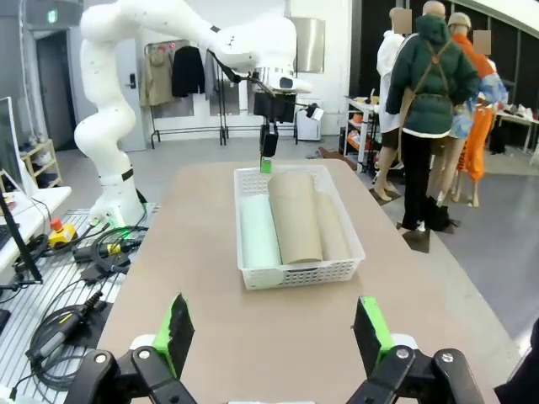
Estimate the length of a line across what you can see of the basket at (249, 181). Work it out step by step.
Real size ≈ 20.8 cm
Edges: (237, 229), (349, 220)
Size in pixels = √((349 - 237)² + (229 - 220)²) = 112 px
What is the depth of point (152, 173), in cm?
305.3
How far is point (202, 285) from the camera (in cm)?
53.2
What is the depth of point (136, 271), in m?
0.563
